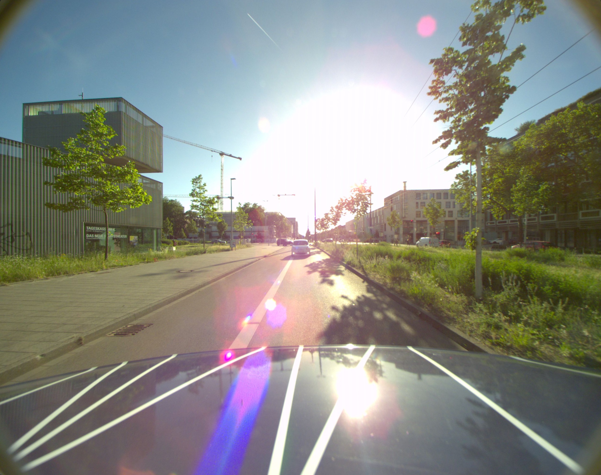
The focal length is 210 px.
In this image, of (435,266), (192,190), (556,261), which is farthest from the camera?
(192,190)

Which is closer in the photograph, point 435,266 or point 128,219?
point 435,266

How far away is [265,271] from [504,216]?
5289 centimetres

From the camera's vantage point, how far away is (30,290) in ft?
20.9

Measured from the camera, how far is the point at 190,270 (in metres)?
10.7

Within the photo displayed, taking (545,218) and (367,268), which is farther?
(545,218)

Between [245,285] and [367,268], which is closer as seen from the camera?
[245,285]

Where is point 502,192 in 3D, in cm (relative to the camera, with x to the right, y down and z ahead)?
(2972, -696, 3123)

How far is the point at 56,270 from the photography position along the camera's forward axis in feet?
26.3

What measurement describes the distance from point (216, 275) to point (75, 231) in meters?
13.1

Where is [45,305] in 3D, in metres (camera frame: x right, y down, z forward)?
(-6.22, 1.58, 5.13)

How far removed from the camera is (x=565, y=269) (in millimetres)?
9346

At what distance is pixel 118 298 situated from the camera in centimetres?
583

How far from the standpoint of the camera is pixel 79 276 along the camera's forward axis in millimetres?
8286

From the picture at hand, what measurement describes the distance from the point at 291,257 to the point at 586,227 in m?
40.9

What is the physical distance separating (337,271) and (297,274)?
2.02 metres

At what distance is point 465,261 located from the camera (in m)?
6.90

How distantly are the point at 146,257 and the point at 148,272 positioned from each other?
611 cm

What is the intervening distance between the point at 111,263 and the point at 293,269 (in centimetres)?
890

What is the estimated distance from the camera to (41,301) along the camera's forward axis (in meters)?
5.37

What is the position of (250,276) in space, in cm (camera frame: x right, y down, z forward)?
(-238, 169, 976)

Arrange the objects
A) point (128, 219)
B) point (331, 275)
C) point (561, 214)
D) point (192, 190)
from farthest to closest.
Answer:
point (561, 214) → point (192, 190) → point (128, 219) → point (331, 275)

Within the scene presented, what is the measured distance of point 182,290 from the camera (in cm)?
677
